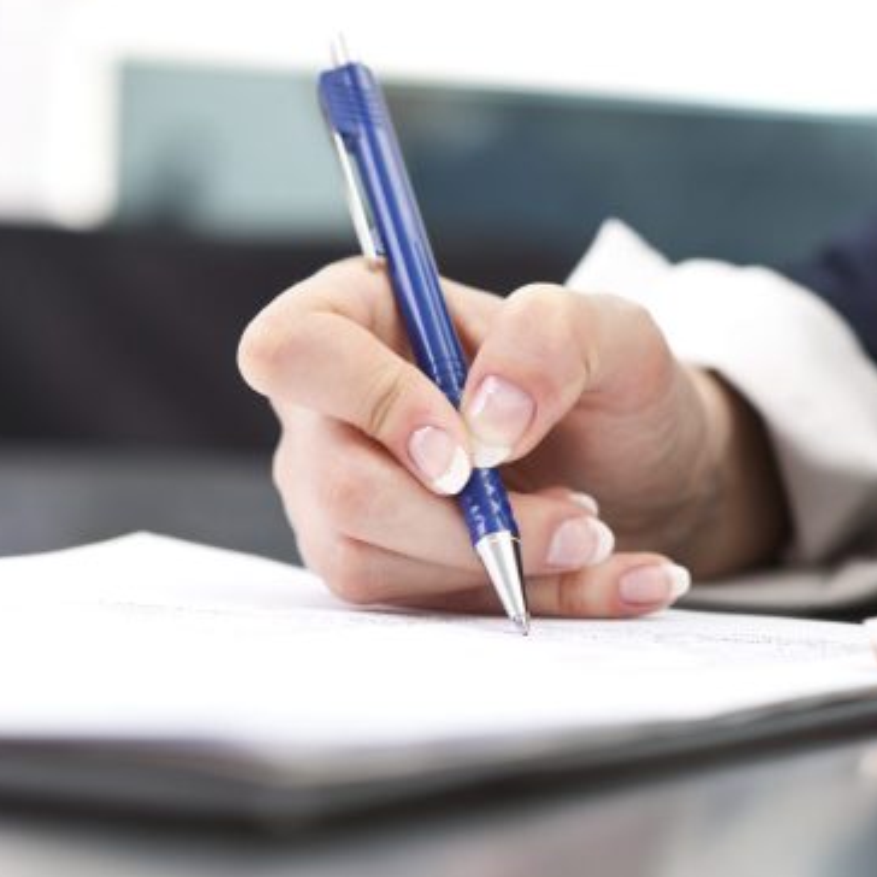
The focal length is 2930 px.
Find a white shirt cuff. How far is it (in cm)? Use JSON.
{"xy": [801, 413], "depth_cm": 77.0}
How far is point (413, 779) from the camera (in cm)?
41.6
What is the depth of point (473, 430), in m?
0.591
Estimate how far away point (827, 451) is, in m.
0.764
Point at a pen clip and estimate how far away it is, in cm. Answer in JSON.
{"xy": [357, 203], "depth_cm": 62.7}
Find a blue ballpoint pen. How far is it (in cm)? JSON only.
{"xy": [415, 295], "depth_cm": 61.5}
